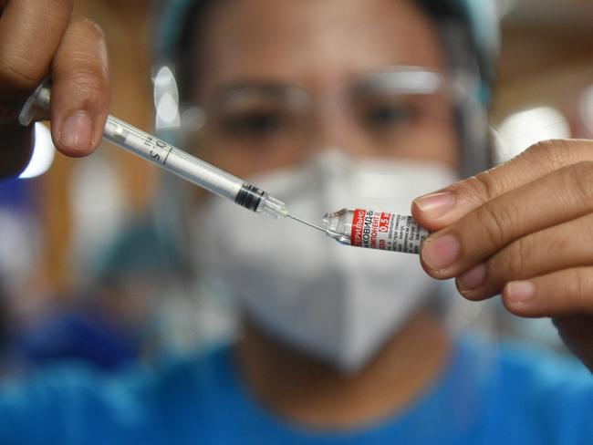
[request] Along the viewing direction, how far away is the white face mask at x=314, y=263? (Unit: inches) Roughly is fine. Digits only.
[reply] 21
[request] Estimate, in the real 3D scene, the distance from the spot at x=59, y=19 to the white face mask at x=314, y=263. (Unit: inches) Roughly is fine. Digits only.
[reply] 8
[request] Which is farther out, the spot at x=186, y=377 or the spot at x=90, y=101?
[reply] spot at x=186, y=377
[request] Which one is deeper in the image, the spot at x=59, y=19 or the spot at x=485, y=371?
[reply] spot at x=485, y=371
